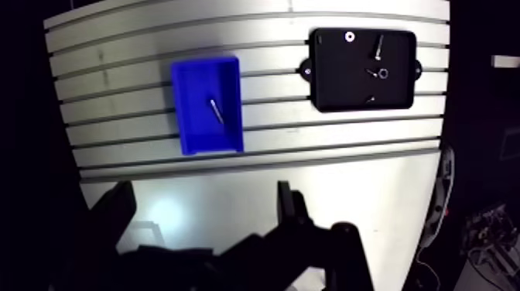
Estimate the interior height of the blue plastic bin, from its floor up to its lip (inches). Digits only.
2.8

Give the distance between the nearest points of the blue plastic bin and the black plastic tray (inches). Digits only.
4.8

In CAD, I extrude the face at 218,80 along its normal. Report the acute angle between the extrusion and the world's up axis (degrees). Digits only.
5

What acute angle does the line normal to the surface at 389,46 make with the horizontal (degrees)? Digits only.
89

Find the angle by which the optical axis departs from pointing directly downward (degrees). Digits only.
22

